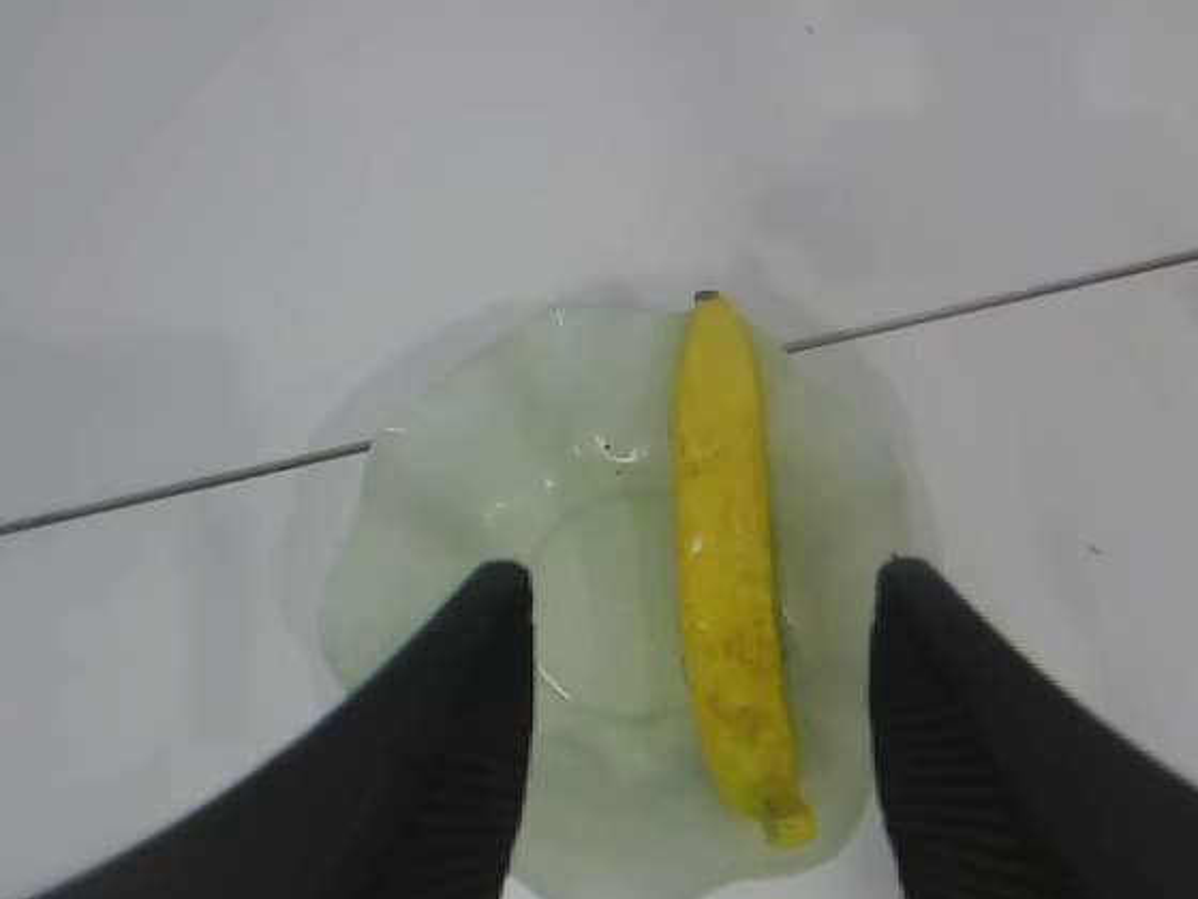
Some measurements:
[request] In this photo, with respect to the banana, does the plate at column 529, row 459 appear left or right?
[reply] Left.
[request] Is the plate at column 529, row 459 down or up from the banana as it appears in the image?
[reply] Up.
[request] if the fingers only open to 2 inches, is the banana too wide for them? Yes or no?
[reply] No.
